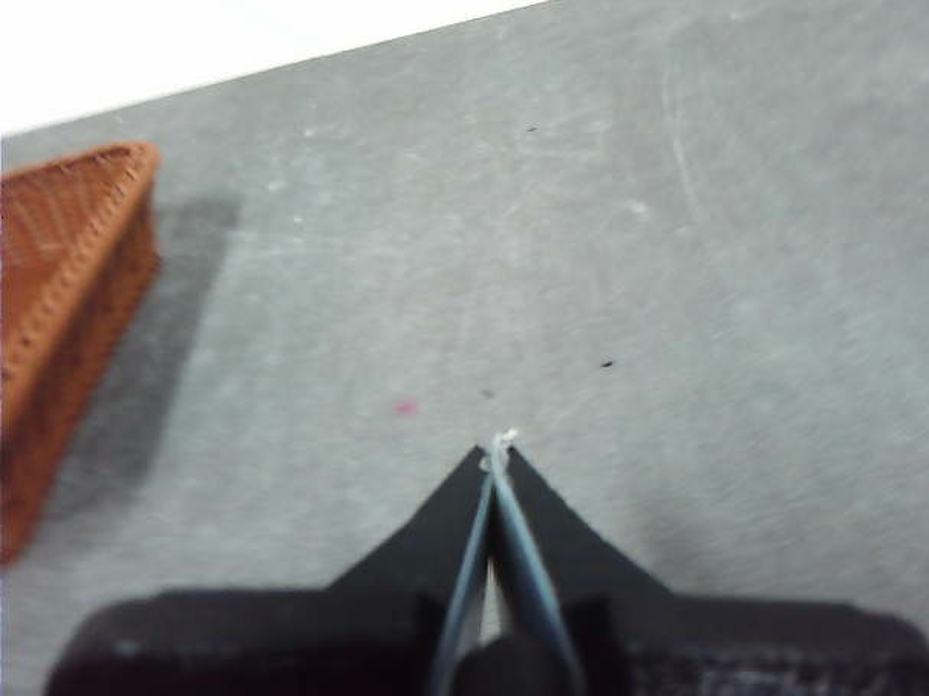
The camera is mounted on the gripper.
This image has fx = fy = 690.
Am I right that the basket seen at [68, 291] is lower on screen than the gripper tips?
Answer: No.
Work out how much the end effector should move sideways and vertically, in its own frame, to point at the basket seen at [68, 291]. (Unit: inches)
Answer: Left: 7.6 inches, down: 1.0 inches.
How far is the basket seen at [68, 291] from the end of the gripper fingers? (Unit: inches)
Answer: 10.4 inches.
